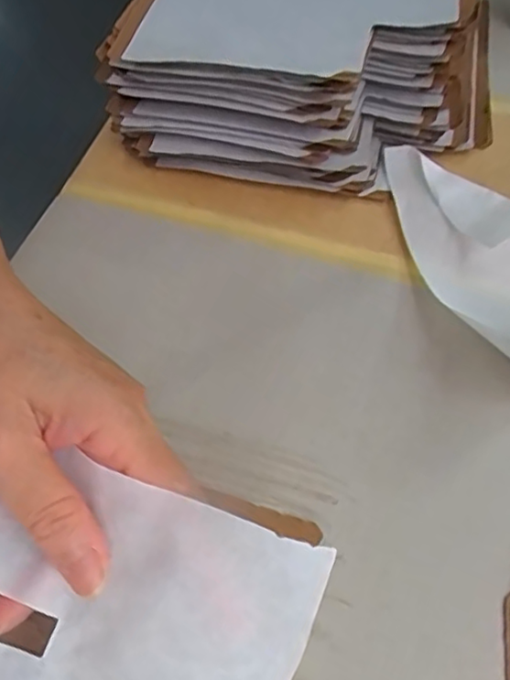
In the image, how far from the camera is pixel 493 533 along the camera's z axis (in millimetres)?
270

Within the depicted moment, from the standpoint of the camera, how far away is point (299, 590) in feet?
0.669

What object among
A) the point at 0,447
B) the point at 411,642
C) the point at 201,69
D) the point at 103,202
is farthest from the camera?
the point at 103,202

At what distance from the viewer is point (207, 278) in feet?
1.114

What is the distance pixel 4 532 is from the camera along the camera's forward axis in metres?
0.212

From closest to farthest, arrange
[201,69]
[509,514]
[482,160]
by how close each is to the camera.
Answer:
[509,514] < [201,69] < [482,160]

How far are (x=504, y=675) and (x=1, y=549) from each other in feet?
0.642

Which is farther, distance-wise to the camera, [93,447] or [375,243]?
[375,243]

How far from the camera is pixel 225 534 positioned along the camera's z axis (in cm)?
20.2

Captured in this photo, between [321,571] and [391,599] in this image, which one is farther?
[391,599]

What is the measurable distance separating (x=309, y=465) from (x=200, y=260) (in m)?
0.135

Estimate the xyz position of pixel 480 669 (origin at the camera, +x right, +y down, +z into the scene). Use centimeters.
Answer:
(8.6, 12.7, 24.0)

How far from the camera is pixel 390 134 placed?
38.0cm

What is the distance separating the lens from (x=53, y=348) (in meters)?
0.207

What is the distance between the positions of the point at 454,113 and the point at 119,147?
0.697 feet

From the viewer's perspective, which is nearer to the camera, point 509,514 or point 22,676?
point 22,676

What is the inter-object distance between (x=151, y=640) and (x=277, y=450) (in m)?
0.105

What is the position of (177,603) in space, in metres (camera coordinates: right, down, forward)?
(-0.027, 0.089, 0.203)

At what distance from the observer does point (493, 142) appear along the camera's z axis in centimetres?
40.2

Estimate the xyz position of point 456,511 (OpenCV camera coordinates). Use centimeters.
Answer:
(9.0, 7.6, 27.5)

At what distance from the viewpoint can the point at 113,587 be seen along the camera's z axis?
20.6cm

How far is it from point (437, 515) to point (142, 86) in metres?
0.283

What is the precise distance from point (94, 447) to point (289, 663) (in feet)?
0.326
